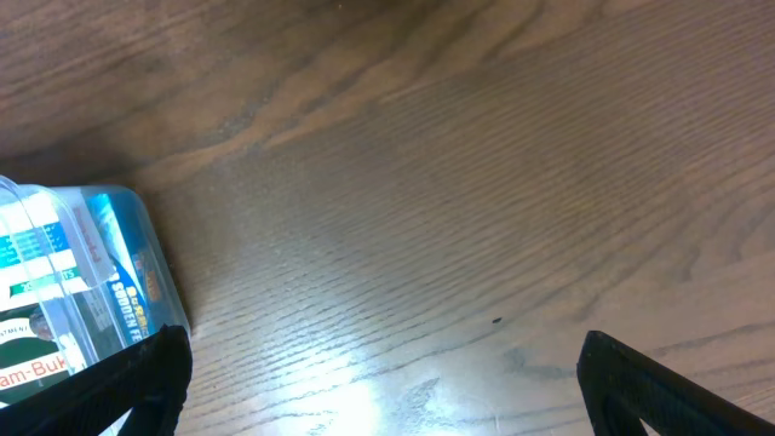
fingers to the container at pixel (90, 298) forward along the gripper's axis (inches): 3
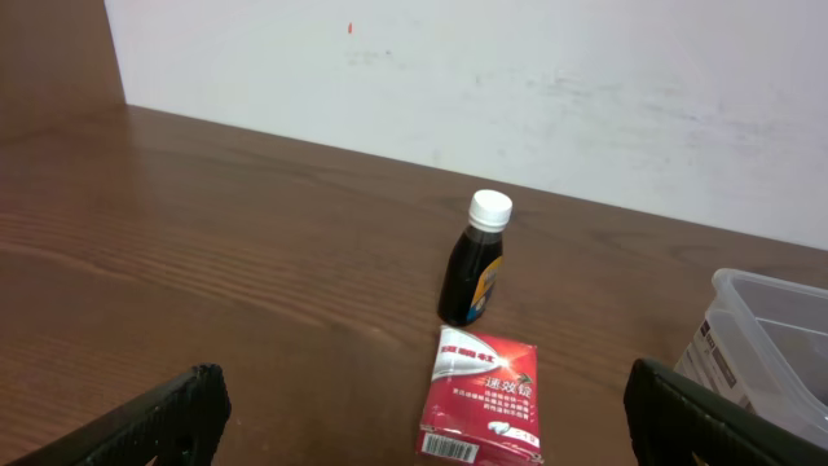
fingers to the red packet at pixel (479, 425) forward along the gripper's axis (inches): 4
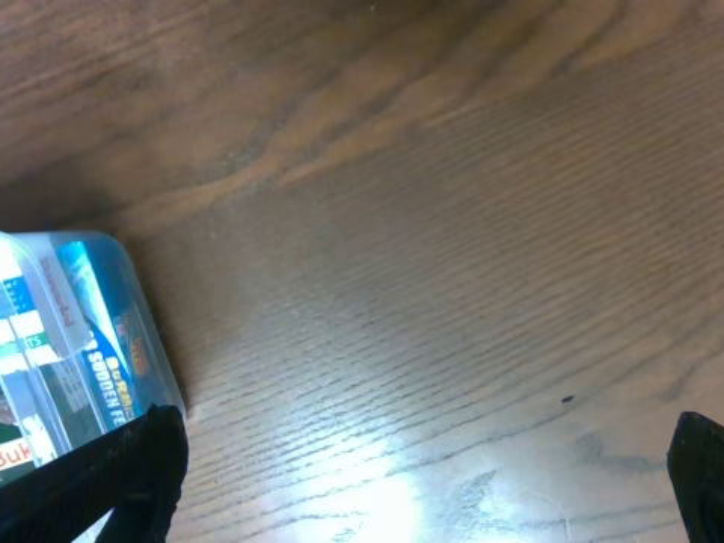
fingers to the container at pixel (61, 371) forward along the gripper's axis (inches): 3
